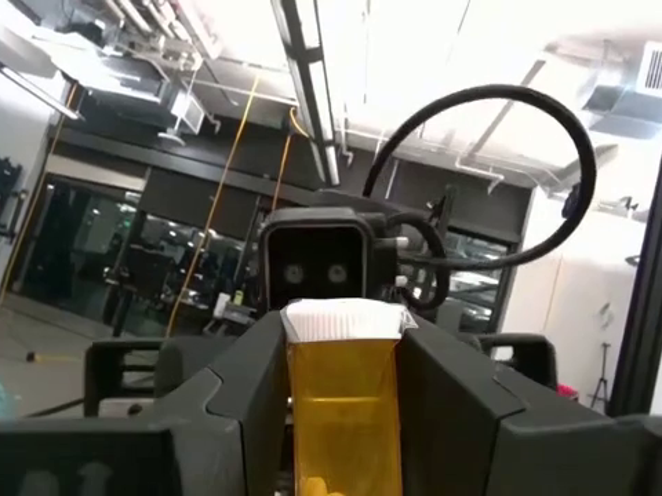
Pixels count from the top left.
For a straight-on approach to the amber bottle at (342, 393), what lateral and vertical repositioning does the gripper need first? (in centimetres)
right 0.0; down 0.5

How far into the scene is the amber bottle at (342, 393), counting from the camera? (in centimetres) Just the number.
9.4

